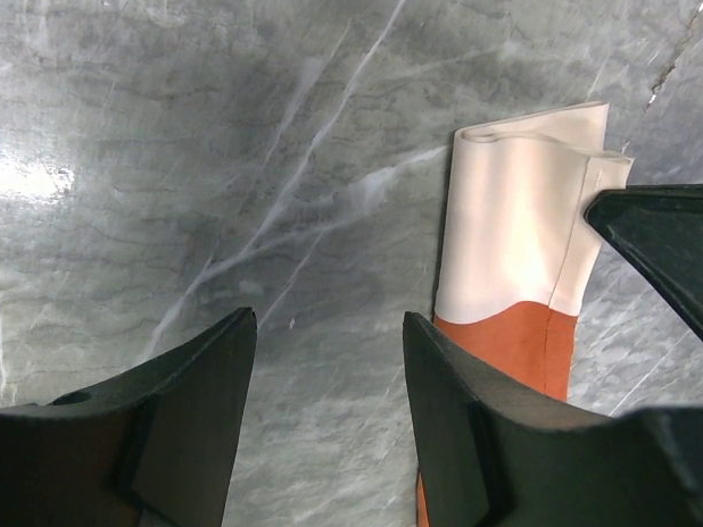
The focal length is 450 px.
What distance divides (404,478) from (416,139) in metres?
0.183

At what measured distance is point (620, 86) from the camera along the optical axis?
0.595 ft

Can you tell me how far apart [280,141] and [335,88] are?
24 millimetres

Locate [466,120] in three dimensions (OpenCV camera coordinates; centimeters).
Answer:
(4.2, -5.1, 16.1)

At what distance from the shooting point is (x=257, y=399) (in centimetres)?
17.9

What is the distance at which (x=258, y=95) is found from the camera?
130 millimetres

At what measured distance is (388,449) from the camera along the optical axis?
0.225m

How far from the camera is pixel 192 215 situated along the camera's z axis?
0.138 metres

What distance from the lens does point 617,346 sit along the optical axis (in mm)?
266

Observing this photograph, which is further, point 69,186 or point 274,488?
point 274,488

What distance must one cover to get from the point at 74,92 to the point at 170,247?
0.049 meters

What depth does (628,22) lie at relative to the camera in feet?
0.555

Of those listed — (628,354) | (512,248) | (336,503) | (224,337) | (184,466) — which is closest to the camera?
(184,466)

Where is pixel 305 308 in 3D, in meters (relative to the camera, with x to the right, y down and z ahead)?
(-0.017, 0.017, 0.168)

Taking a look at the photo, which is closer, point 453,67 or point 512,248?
point 453,67

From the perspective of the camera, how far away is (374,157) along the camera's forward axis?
0.502 feet

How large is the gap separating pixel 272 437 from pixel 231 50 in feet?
0.495

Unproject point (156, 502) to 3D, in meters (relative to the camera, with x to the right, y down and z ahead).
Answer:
(-0.033, 0.040, 0.073)

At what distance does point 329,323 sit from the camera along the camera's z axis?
17.6cm

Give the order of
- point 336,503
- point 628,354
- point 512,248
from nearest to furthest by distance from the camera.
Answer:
point 512,248 < point 336,503 < point 628,354

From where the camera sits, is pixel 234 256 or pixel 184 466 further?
pixel 234 256

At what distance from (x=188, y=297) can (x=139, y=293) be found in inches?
0.60

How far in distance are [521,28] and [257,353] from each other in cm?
15.0
